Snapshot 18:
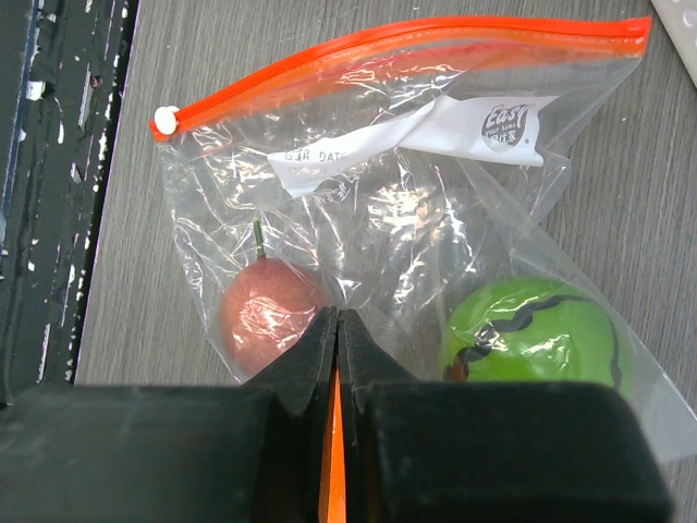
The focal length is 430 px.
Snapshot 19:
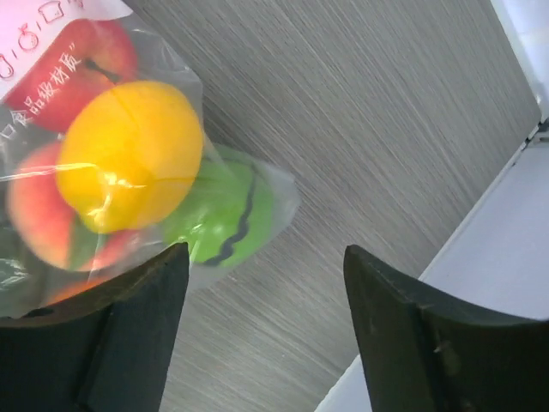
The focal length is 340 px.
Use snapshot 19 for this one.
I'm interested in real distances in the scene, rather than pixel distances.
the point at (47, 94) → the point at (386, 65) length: 28.8 centimeters
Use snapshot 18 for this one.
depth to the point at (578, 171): 24.6 centimeters
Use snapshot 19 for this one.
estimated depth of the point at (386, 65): 32.4 centimeters
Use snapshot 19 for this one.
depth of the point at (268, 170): 30.0 centimeters
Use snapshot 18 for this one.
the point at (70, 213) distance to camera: 27.5 centimeters
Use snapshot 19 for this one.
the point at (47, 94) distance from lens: 15.3 centimeters
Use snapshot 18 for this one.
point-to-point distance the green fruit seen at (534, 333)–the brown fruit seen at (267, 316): 12.0 centimeters
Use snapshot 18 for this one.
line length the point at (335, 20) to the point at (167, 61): 11.0 centimeters
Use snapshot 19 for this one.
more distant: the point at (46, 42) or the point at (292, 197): the point at (292, 197)
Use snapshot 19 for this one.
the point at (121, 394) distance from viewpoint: 8.3 centimeters
